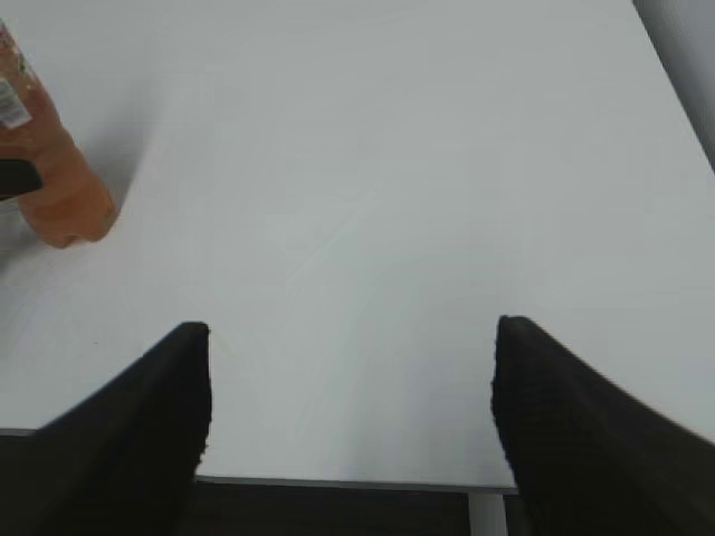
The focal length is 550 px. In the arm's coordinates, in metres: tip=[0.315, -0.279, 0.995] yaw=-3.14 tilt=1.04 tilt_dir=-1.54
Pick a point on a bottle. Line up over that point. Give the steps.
Bottle: at (73, 206)
Going straight down, the gripper lands at: (368, 530)
Error right in the picture ≈ -0.217 m
Error up in the picture ≈ 0.219 m
Picture right, in the arm's axes = (cos(yaw), sin(yaw)) = (cos(-3.14), sin(-3.14)) = (-1.000, -0.002)
Picture up, in the arm's axes = (-sin(yaw), cos(yaw)) = (0.002, -1.000)
Move = error right · picture right + error up · picture up = -0.217 · (-1.000, -0.002) + 0.219 · (0.002, -1.000) = (0.217, -0.219) m
New position = tip + move = (0.315, -0.279) + (0.217, -0.219) = (0.532, -0.498) m
Length of the move = √(0.217² + (-0.219)²) = 0.308 m
Lined up to begin with (within 0.02 m)? 0.308 ≥ 0.02, so no
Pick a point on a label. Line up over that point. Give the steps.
Label: at (13, 112)
Going straight down, the gripper lands at: (368, 530)
Error right in the picture ≈ -0.216 m
Error up in the picture ≈ 0.224 m
Picture right, in the arm's axes = (cos(yaw), sin(yaw)) = (cos(-3.14), sin(-3.14)) = (-1.000, -0.002)
Picture up, in the arm's axes = (-sin(yaw), cos(yaw)) = (0.002, -1.000)
Move = error right · picture right + error up · picture up = -0.216 · (-1.000, -0.002) + 0.224 · (0.002, -1.000) = (0.216, -0.224) m
New position = tip + move = (0.315, -0.279) + (0.216, -0.224) = (0.531, -0.503) m
Length of the move = √(0.216² + (-0.224)²) = 0.311 m
Lined up to begin with (within 0.02 m)? 0.311 ≥ 0.02, so no
